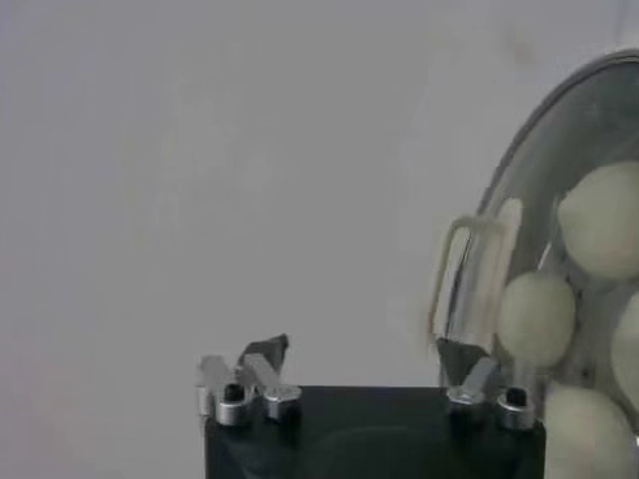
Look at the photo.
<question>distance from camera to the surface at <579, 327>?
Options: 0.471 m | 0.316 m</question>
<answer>0.316 m</answer>
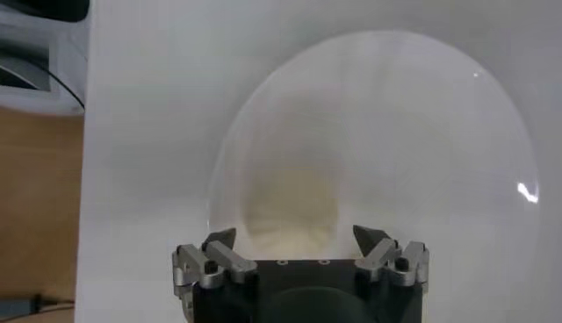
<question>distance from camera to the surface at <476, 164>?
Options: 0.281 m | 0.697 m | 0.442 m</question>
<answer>0.281 m</answer>
